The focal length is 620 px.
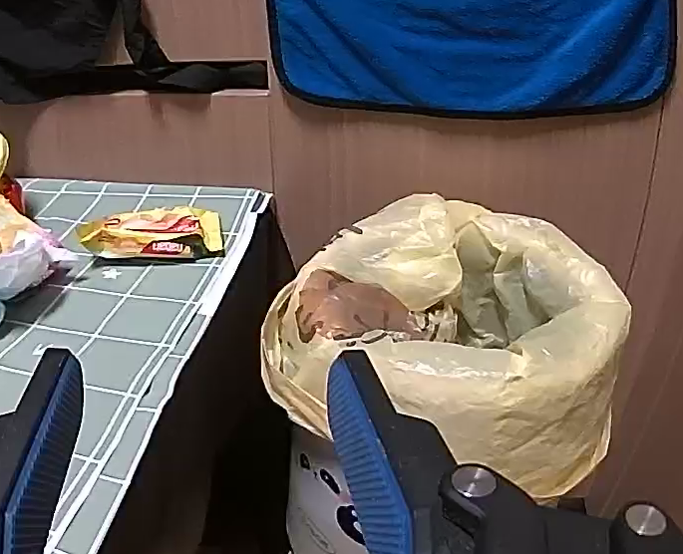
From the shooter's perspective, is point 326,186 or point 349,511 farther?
point 326,186

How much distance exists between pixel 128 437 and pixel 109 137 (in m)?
0.360

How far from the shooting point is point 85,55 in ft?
1.649

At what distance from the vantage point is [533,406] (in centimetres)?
33.2

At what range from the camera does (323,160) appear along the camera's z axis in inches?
21.61

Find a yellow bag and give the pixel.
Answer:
(457, 327)

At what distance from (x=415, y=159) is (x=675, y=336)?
32.5 cm

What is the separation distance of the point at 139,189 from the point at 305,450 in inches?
11.40

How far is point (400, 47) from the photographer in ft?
1.577

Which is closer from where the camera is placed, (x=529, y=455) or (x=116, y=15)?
(x=529, y=455)

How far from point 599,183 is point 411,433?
0.503m

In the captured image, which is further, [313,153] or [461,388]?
[313,153]

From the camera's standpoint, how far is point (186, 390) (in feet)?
1.169

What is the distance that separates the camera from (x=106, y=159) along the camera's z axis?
572 mm

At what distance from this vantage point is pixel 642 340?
2.006 ft

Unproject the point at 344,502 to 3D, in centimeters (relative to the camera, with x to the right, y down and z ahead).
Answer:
(0.8, 15.9, 41.4)

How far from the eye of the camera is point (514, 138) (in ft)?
1.711

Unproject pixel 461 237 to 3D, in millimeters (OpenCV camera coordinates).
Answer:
(96, -29, 484)
